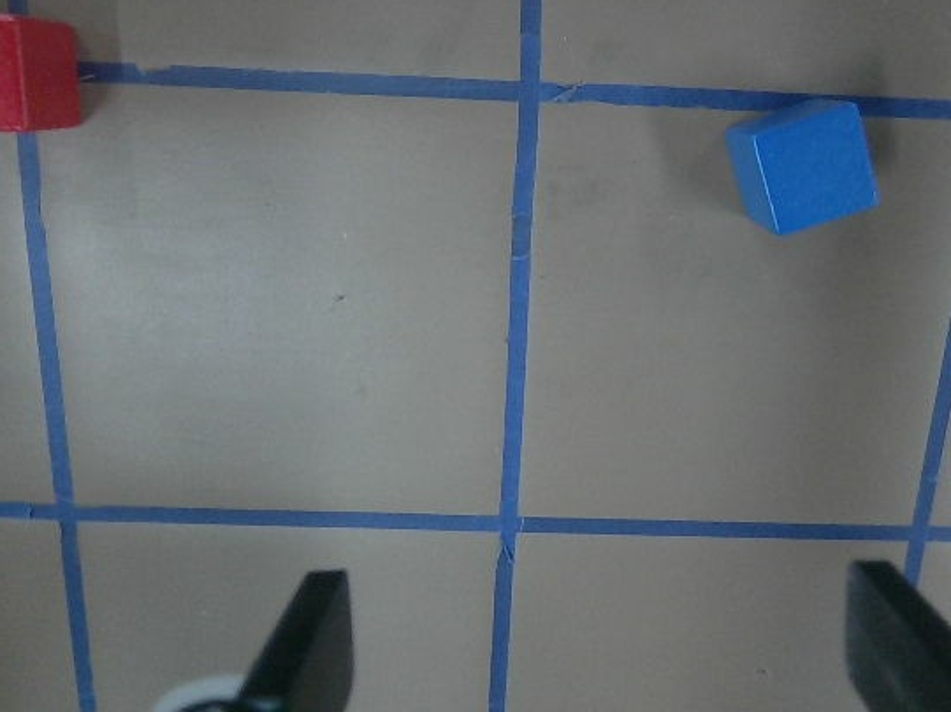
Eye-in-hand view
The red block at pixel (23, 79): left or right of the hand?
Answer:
left
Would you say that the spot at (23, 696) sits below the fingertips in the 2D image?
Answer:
yes
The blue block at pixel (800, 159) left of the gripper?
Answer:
no
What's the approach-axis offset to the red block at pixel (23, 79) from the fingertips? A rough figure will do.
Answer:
20 cm
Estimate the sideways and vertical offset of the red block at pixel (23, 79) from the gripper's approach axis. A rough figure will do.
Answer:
left: 23 cm; up: 13 cm
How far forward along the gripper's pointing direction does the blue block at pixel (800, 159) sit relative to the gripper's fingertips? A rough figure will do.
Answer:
22 cm
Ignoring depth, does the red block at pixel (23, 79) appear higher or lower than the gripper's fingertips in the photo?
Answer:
higher
